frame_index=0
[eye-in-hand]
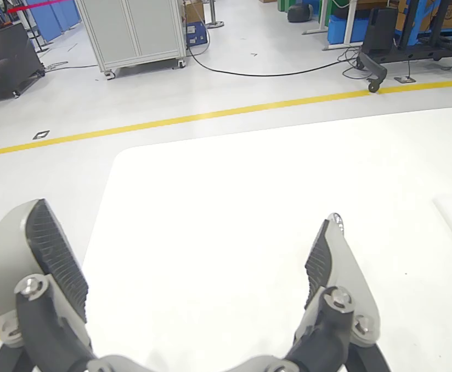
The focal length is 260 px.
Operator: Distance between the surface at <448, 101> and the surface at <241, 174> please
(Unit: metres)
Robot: Measured in 3D, the distance from the surface at <448, 101> to the surface at <241, 174> is 2.06 m.
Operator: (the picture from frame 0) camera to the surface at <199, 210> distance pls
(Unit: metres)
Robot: The photo places the surface at <199, 210> at a depth of 0.33 m.
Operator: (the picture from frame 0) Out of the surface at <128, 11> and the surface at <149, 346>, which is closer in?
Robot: Comparing the surface at <128, 11> with the surface at <149, 346>, the nearer to the camera is the surface at <149, 346>.
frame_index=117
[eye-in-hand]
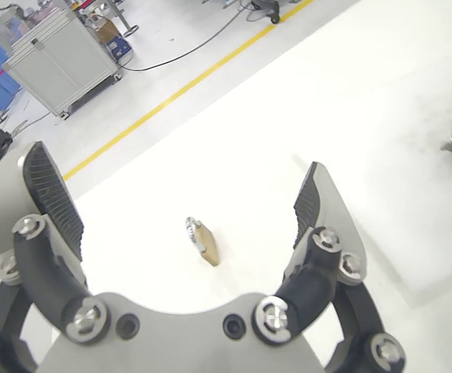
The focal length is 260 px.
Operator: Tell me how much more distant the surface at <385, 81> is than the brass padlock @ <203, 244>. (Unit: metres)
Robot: In this image, the surface at <385, 81> is behind the brass padlock @ <203, 244> by roughly 0.06 m.
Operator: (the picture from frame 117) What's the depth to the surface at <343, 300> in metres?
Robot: Relative to the camera, the surface at <343, 300> sits at a depth of 0.09 m.
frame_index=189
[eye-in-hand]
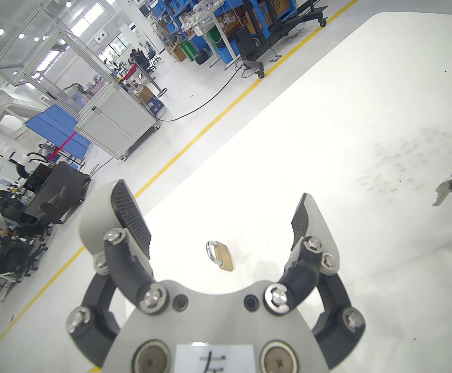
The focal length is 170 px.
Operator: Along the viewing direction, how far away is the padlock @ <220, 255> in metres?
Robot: The distance between the lens and the padlock @ <220, 255> is 0.27 m.
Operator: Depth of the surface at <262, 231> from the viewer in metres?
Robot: The camera is separated from the surface at <262, 231> by 0.28 m.
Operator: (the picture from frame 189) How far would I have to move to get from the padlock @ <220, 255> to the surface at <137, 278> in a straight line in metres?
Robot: The 3D distance between the padlock @ <220, 255> and the surface at <137, 278> comes to 0.22 m.
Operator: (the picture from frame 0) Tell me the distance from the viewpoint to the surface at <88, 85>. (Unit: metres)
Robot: The distance between the camera and the surface at <88, 85> comes out to 2.72 m.
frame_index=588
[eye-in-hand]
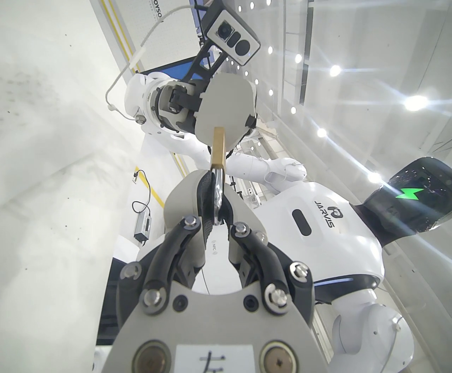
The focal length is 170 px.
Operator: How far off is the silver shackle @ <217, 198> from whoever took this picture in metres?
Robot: From the viewpoint of this photo, the silver shackle @ <217, 198> is 0.11 m away.
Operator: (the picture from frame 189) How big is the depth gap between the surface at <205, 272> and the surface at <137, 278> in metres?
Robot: The surface at <205, 272> sits deeper in the scene than the surface at <137, 278>, by 0.23 m.
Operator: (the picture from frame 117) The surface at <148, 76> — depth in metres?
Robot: From the lens, the surface at <148, 76> is about 2.34 m away.
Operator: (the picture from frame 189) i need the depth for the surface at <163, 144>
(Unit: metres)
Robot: Looking through the camera, the surface at <163, 144> is about 2.35 m away.
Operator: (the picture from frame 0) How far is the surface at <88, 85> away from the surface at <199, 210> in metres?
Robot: The direct distance between the surface at <88, 85> and the surface at <199, 210> works out to 3.00 m.
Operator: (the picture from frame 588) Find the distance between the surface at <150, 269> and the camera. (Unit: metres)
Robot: The photo places the surface at <150, 269> at a depth of 0.07 m.
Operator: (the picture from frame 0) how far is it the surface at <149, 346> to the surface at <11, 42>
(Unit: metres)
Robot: The Euclidean distance from the surface at <149, 346> to the surface at <11, 42> measures 3.79 m.
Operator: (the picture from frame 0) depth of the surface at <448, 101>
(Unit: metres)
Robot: The range from the camera to the surface at <448, 101> is 1.79 m.
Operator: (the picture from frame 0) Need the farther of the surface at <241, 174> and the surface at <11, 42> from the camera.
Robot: Of the pair the surface at <241, 174> and the surface at <11, 42>, the one farther out is the surface at <11, 42>.
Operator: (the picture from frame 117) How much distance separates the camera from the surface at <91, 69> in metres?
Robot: The surface at <91, 69> sits 2.49 m from the camera.
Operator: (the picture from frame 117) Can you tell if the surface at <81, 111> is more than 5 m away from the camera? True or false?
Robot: False.
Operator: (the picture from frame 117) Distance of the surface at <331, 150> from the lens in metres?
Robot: The distance between the camera and the surface at <331, 150> comes out to 0.33 m.
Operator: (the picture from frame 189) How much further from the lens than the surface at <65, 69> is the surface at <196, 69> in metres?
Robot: Seen from the camera, the surface at <196, 69> lies further off than the surface at <65, 69> by about 1.24 m.
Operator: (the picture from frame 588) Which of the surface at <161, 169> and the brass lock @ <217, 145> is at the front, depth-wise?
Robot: Of the two, the surface at <161, 169> and the brass lock @ <217, 145>, the one nearest the camera is the brass lock @ <217, 145>.
